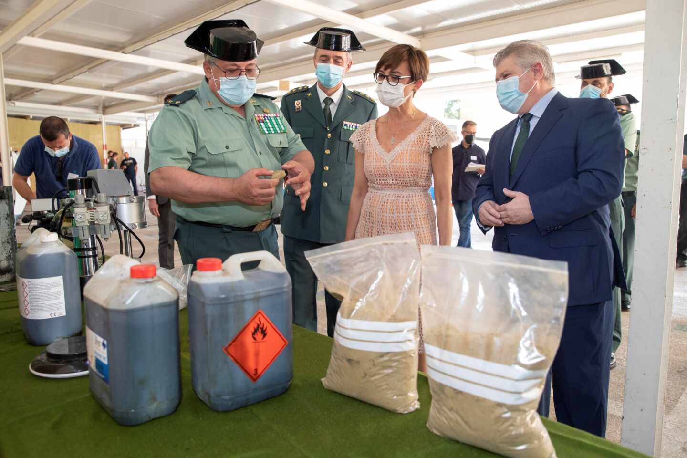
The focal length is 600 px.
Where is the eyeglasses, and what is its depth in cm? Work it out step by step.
Position in the image: (240, 72)
Edges: (212, 64), (259, 74)
Size in the image = sqrt((259 - 212)**2 + (74 - 64)**2) = 48 px
Real size ~ 14.8 cm
Depth = focal length * real size / size in the image = 600 * 14.8 / 48 = 185.0 cm
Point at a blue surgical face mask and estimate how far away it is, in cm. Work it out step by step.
Position in the image: (512, 93)
Edges: (506, 110), (530, 67)
Size in the image = sqrt((530 - 506)**2 + (110 - 67)**2) = 49 px
Real size ~ 15.1 cm
Depth = focal length * real size / size in the image = 600 * 15.1 / 49 = 184.9 cm
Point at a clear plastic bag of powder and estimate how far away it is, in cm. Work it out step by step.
Position in the image: (374, 318)
Edges: (367, 239), (380, 406)
Size in the image = sqrt((380 - 367)**2 + (406 - 239)**2) = 168 px
Real size ~ 33.9 cm
Depth = focal length * real size / size in the image = 600 * 33.9 / 168 = 121.1 cm
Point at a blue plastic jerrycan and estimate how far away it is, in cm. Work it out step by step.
Position in the image: (240, 331)
Edges: (237, 408), (242, 254)
Size in the image = sqrt((242 - 237)**2 + (408 - 254)**2) = 154 px
Real size ~ 30.5 cm
Depth = focal length * real size / size in the image = 600 * 30.5 / 154 = 118.8 cm
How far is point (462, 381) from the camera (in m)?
1.08
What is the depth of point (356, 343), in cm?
121.8
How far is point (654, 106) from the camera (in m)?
1.59
